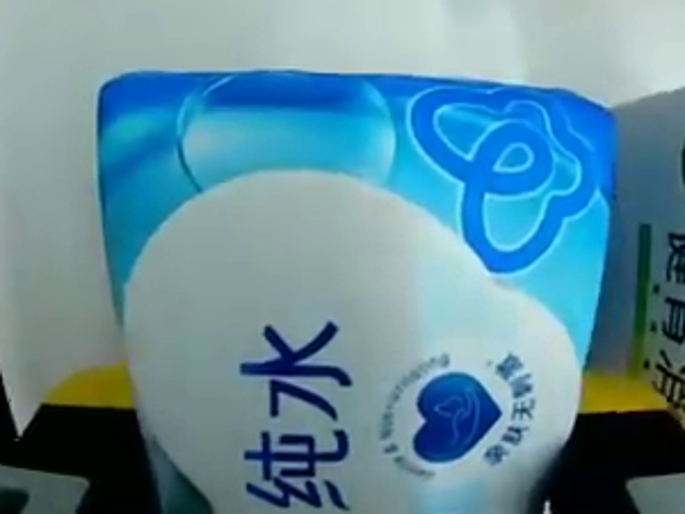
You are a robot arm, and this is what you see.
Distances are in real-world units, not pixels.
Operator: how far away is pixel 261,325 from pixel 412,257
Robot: Looks like 2.3 centimeters.
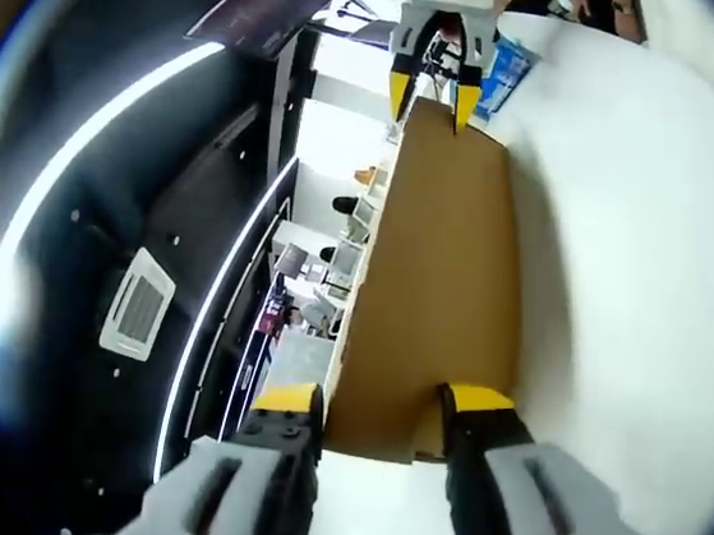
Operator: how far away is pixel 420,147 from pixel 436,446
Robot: Looks like 19.4 centimeters.
